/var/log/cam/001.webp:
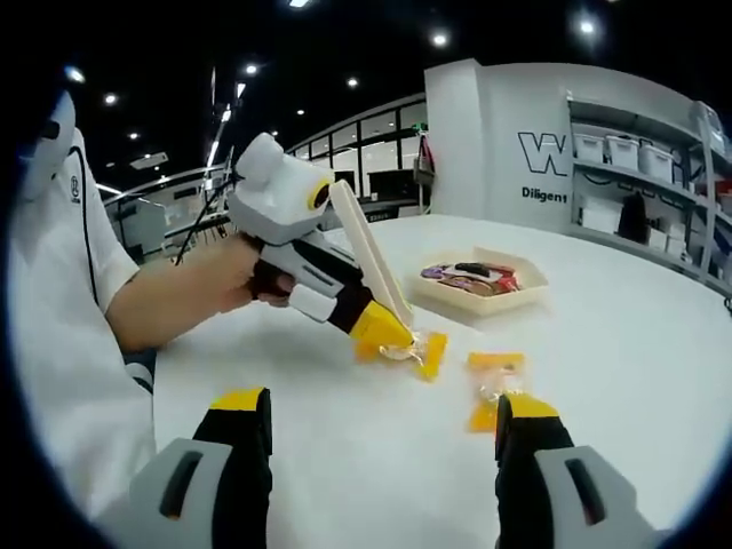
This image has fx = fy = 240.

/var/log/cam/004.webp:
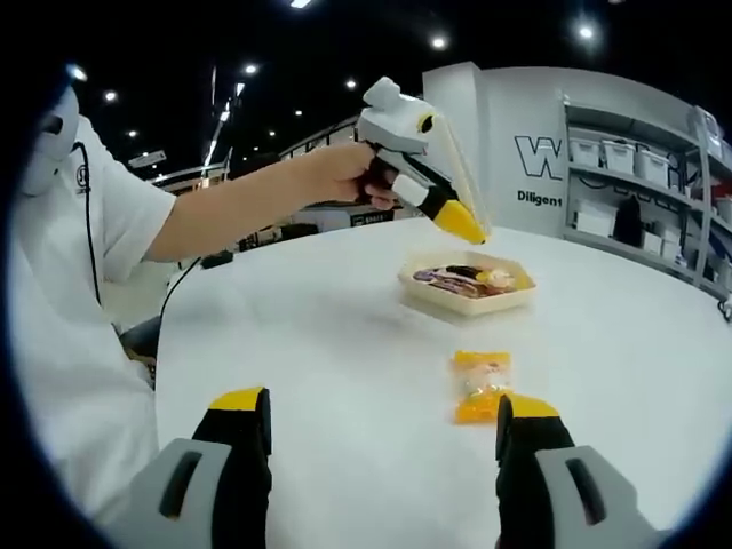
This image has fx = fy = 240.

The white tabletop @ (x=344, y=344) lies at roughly 9.4 inches from the camera.
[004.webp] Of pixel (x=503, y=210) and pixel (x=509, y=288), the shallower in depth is pixel (x=509, y=288).
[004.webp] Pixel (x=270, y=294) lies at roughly 14.1 inches from the camera.
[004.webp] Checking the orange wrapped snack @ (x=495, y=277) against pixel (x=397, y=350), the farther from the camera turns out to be the orange wrapped snack @ (x=495, y=277).
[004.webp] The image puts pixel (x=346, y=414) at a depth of 6.2 inches.
